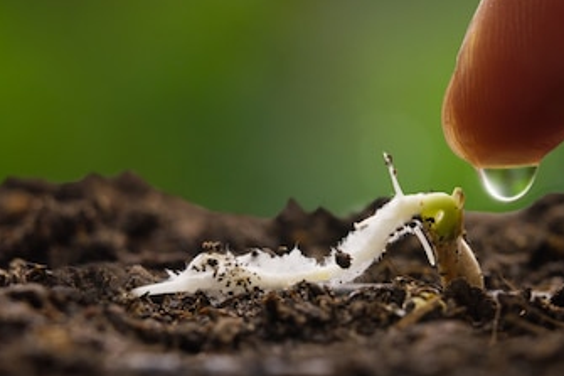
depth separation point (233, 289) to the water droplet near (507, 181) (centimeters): 2.2
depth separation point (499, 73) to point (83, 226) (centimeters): 2.3
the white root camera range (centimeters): 14.2
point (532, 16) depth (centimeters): 15.2
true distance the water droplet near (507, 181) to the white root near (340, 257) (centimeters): 2.8
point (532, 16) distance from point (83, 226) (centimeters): 5.8
